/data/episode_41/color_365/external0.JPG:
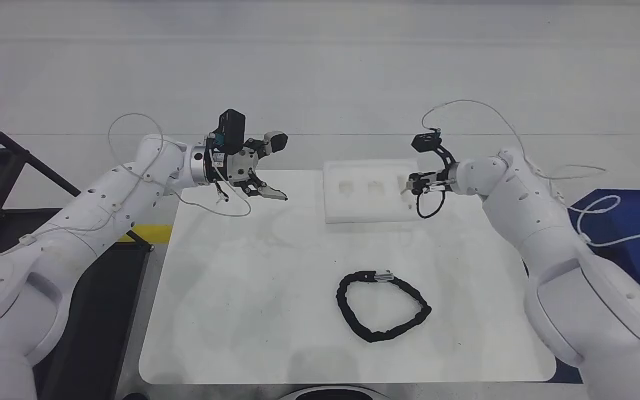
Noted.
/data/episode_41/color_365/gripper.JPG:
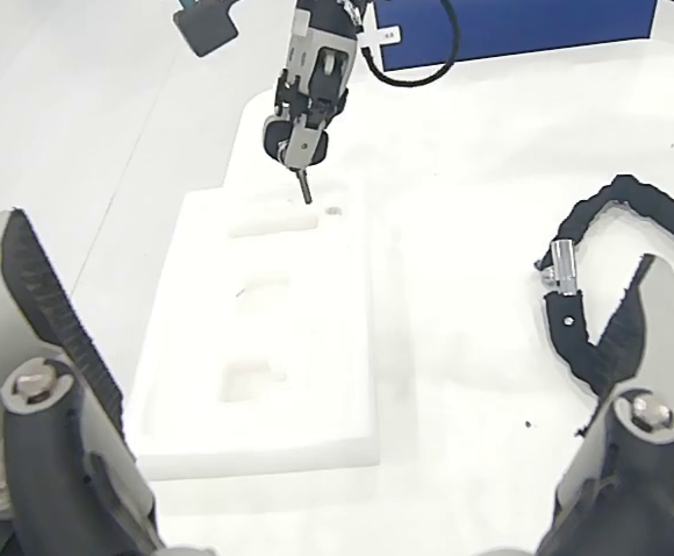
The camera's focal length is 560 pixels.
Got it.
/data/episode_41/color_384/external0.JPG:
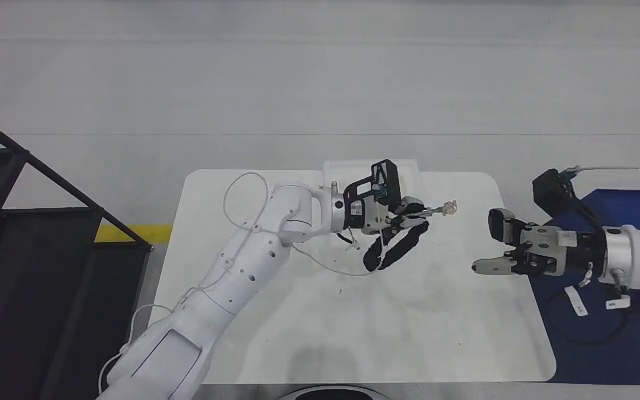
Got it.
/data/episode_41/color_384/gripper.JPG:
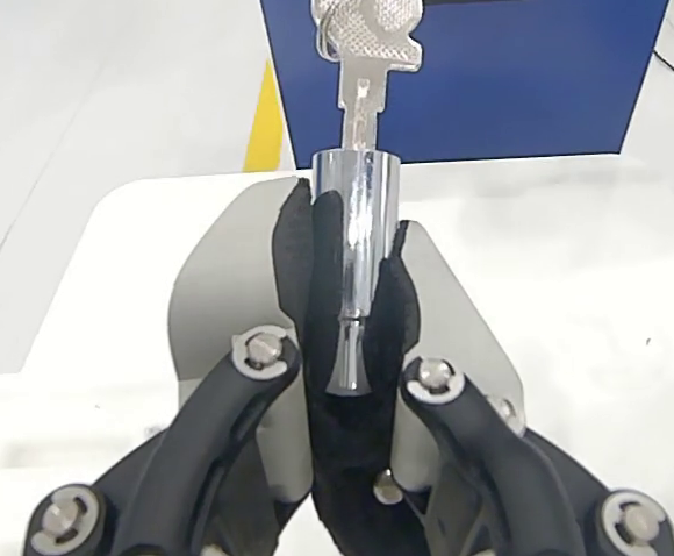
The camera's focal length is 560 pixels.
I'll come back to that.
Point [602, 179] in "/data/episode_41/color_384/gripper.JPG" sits 0.546 m from the camera.
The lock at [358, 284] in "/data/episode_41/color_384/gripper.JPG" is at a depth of 0.119 m.
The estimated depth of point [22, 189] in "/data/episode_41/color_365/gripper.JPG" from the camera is 1.817 m.
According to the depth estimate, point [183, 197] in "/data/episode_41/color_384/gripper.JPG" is 0.604 m from the camera.
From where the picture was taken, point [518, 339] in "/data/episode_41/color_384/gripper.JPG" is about 0.449 m away.
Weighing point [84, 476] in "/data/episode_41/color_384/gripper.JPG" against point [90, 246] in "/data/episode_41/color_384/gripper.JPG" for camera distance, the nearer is point [84, 476] in "/data/episode_41/color_384/gripper.JPG".
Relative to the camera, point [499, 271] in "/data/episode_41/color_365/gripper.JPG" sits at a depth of 0.522 m.
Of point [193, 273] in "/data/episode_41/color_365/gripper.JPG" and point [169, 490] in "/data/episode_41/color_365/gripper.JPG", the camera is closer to point [169, 490] in "/data/episode_41/color_365/gripper.JPG".
